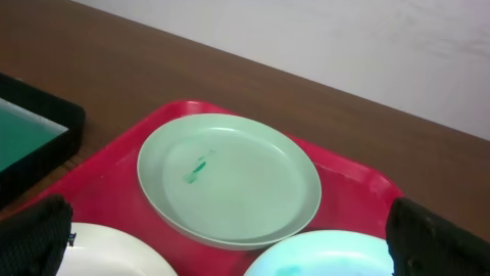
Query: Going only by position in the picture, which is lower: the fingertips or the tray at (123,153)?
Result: the fingertips
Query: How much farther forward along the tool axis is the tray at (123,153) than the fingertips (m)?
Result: 0.223 meters
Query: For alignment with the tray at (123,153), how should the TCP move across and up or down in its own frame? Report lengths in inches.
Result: left by 4.4 inches / down by 5.4 inches
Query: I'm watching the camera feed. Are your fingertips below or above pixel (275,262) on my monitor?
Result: above
